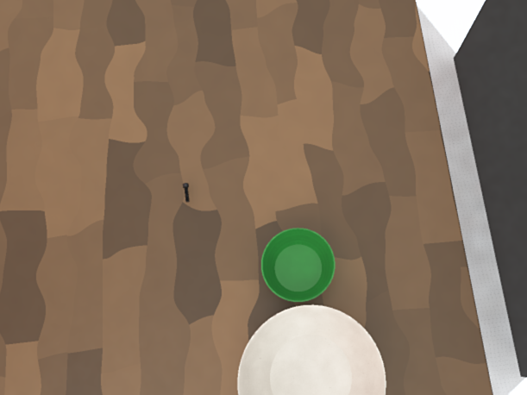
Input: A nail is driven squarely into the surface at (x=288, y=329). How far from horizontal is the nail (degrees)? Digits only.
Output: 42
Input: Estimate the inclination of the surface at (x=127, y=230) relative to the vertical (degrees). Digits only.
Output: 90
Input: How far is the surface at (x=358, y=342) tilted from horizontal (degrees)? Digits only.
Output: 57
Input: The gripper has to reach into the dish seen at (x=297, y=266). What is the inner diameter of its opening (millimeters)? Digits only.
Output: 83
